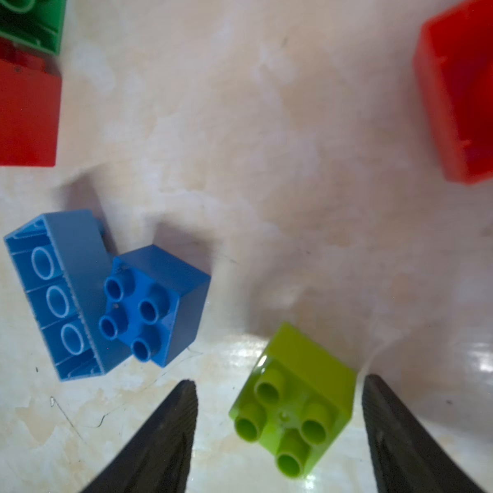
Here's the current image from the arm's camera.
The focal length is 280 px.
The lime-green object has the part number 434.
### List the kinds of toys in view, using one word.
Bricks

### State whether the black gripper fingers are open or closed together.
Open, fingers apart

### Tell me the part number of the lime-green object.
The lime-green object's part number is 434.

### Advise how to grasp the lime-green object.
Grip its flat opposite sides

